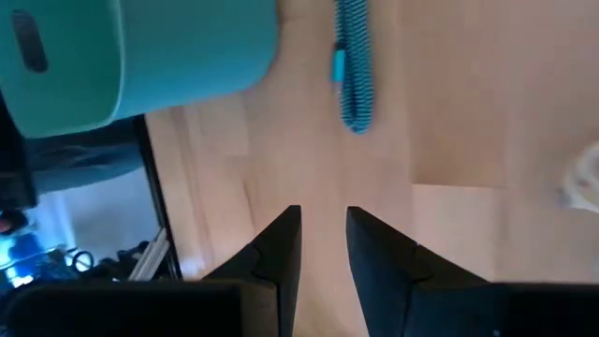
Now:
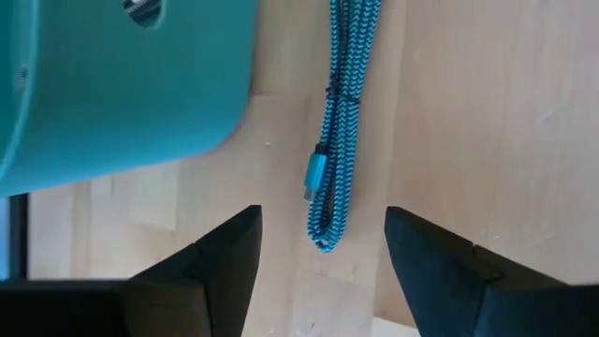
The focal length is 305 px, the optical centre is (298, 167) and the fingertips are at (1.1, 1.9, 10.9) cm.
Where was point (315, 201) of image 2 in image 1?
[343, 93]
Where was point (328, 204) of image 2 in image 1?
[354, 92]
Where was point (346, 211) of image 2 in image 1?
[370, 95]
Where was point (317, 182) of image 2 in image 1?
[341, 74]
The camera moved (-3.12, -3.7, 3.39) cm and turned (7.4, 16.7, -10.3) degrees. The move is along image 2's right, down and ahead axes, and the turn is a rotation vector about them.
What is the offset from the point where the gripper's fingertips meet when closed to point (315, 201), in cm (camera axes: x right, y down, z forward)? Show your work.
Match in image 1: (343, 93)
Lens distortion: small
With the camera's turn undone = (343, 93) rotated by (-7.4, -16.7, 10.3) degrees = (263, 135)
Parallax in y = 135 - 201 = -66 px
Pixels from centre = 135 - 167 = -32 px
Depth = (focal length * move down - pixels from centre * move ahead) / parallax = (305 * (-3.7) - (-32) * 3.39) / (-66) = (-1128.5 - (-108.48)) / (-66) = -1020.02 / (-66) = 15.5 cm
Right of the camera = (x - centre x) * depth / focal length = (315 - 298) * 15.5 / 305 = 0.9 cm
Down from the camera = (y - centre y) * depth / focal length = (201 - 167) * 15.5 / 305 = 1.7 cm
Offset = (right, down, depth) - fingertips = (0.9, 1.7, 15.5) - (1.1, 1.9, 10.9) = (-0.2, -0.2, 4.6) cm
Between the fingers? no
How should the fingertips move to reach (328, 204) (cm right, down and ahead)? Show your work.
Match in image 1: (354, 92)
Lens distortion: small
With the camera's turn undone = (354, 92) rotated by (-7.4, -16.7, 10.3) degrees = (273, 136)
Parallax in y = 136 - 204 = -68 px
Pixels from centre = 136 - 167 = -31 px
Depth = (focal length * move down - pixels from centre * move ahead) / parallax = (305 * (-3.7) - (-31) * 3.39) / (-68) = (-1128.5 - (-105.09)) / (-68) = -1023.41 / (-68) = 15.1 cm
Right of the camera = (x - centre x) * depth / focal length = (328 - 298) * 15.1 / 305 = 1.5 cm
Down from the camera = (y - centre y) * depth / focal length = (204 - 167) * 15.1 / 305 = 1.8 cm
Offset = (right, down, depth) - fingertips = (1.5, 1.8, 15.1) - (1.1, 1.9, 10.9) = (0.4, -0.1, 4.2) cm
Between the fingers? no
